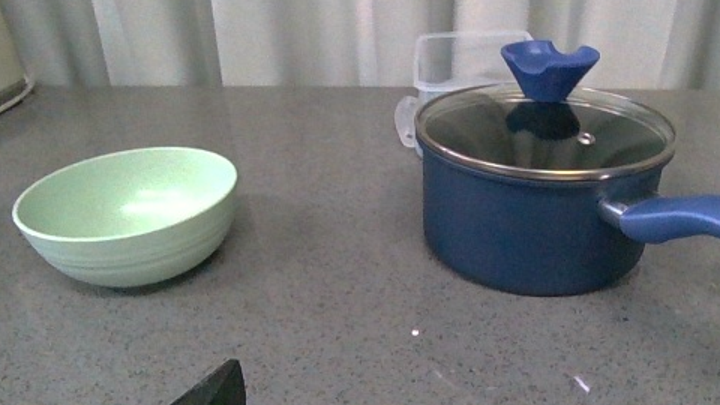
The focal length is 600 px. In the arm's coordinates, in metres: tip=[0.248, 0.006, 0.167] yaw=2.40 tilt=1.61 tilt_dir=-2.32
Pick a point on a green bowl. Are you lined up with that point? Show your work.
Green bowl: at (125, 219)
Spot straight below the gripper: below the image
Gap right in the image ≈ -0.236 m
Gap up in the image ≈ 0.317 m
Image right, in the arm's axes = (cos(yaw), sin(yaw)) = (cos(2.40), sin(2.40)) = (-0.737, 0.675)
Image up, in the arm's axes = (-sin(yaw), cos(yaw)) = (-0.675, -0.737)
Move = gap right × image right + gap up × image up = -0.236 × (-0.737, 0.675) + 0.317 × (-0.675, -0.737) = (-0.040, -0.393) m
Target = tip + move = (0.248, 0.006) + (-0.040, -0.393) = (0.208, -0.387) m
Length of the move = √((-0.040)² + (-0.393)²) = 0.395 m
Lined up (within 0.02 m)? 0.395 ≥ 0.02, so no
